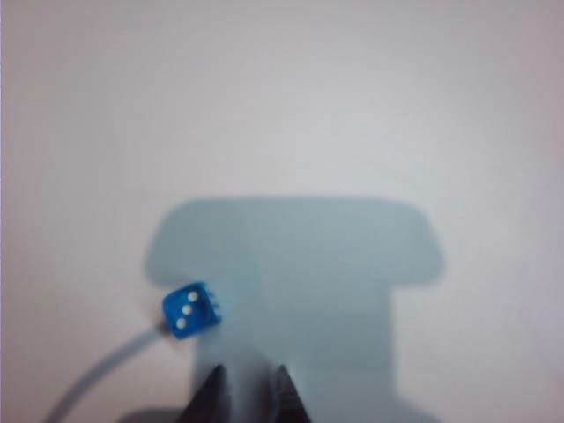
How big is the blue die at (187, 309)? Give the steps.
Physical span ≈ 1.3 cm
Endpoints: (165, 319), (215, 299)
Apparent span = √((215 - 165)² + (319 - 299)²) = 54 px
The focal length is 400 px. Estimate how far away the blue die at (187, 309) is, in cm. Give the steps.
Distance from the camera = focal length × physical span / apparent span = 400 × 1.3 / 54 = 9.6 cm
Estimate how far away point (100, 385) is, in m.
0.108
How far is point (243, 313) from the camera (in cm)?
11.2
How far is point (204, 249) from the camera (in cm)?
11.7
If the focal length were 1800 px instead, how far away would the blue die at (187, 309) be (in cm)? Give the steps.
Distance from the camera = focal length × physical span / apparent span = 1800 × 1.3 / 54 = 43.3 cm
